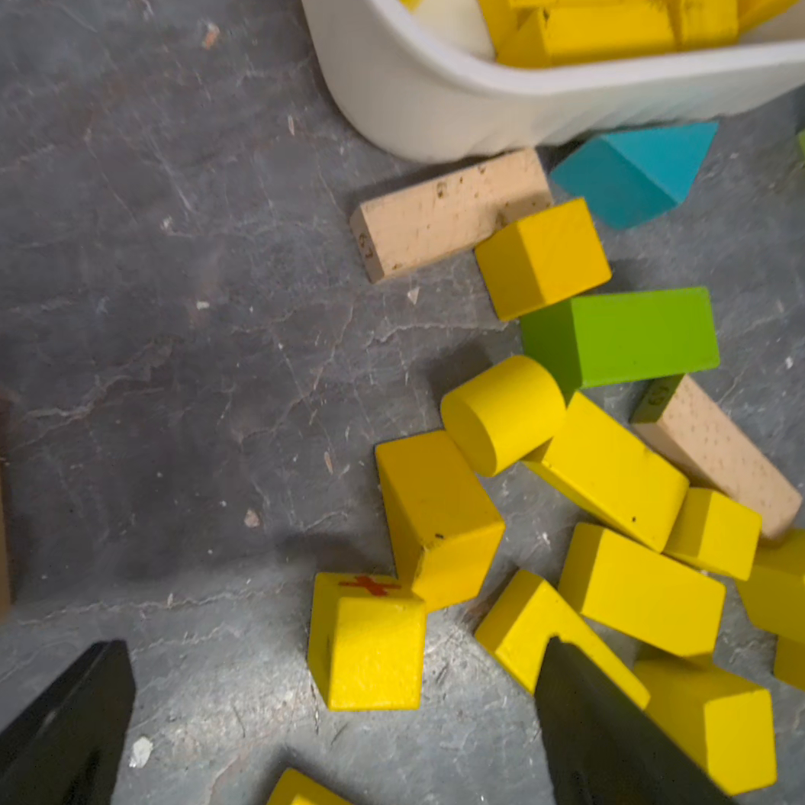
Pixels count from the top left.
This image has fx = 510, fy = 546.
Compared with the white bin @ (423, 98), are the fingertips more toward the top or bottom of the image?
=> bottom
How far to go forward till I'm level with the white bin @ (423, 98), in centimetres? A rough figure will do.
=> roughly 10 cm
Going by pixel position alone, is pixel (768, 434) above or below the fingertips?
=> above
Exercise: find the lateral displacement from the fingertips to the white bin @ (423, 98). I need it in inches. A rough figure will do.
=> right: 1 in
